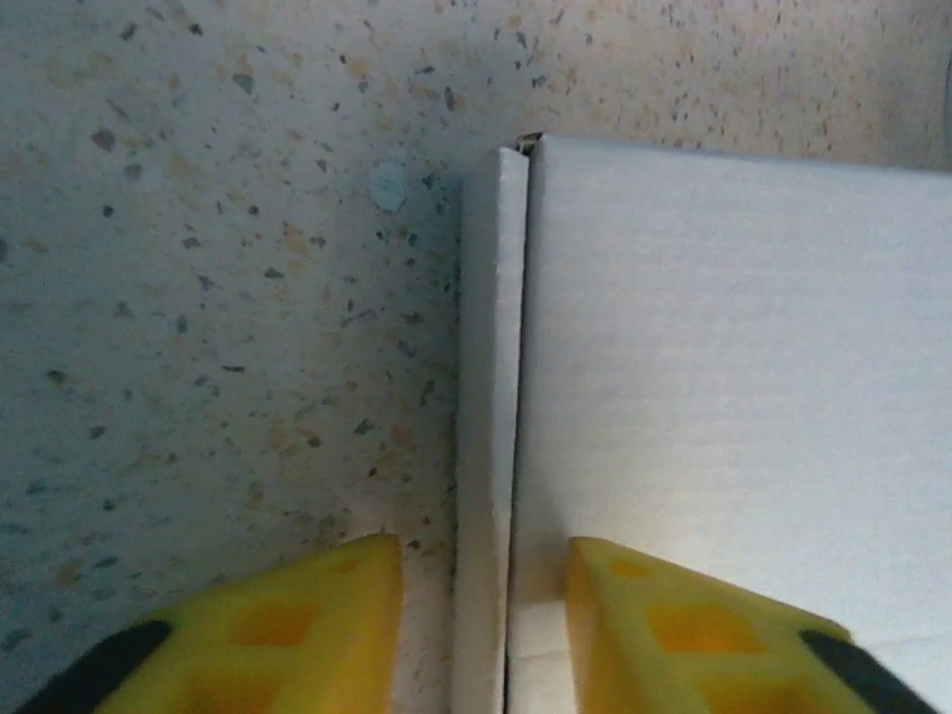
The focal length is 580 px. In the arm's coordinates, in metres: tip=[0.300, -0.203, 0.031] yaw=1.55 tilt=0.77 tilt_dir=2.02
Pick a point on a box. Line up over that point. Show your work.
Box: pixel (705, 378)
Going straight down, the gripper lands at: (483, 568)
Error right in the picture: about 0.035 m
Error up in the picture: about 0.029 m
Picture right, in the arm's axes = (cos(yaw), sin(yaw)) = (cos(1.55), sin(1.55)) = (0.021, 1.000)
Picture up, in the arm's axes = (-sin(yaw), cos(yaw)) = (-1.000, 0.021)
Move = error right * picture right + error up * picture up = 0.035 * (0.021, 1.000) + 0.029 * (-1.000, 0.021) = (-0.028, 0.036) m
New position = tip + move = (0.300, -0.203) + (-0.028, 0.036) = (0.272, -0.167) m
Length of the move = sqrt((-0.028)^2 + 0.036^2) = 0.046 m
Already lined up (within 0.02 m)? 0.046 >= 0.02, so no
